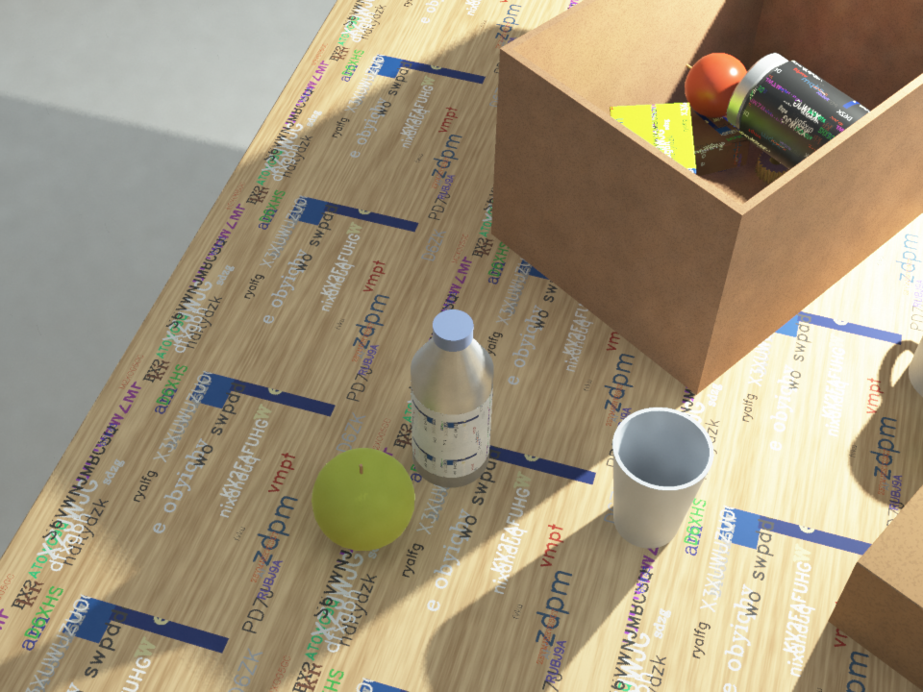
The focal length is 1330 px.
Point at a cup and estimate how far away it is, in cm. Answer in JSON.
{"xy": [659, 461], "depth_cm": 105.5}
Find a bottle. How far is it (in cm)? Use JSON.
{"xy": [451, 403], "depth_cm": 99.8}
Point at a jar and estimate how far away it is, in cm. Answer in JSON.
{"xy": [789, 110], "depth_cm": 116.0}
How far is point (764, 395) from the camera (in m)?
1.153
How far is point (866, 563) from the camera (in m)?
0.946
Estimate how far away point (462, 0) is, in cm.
150.3
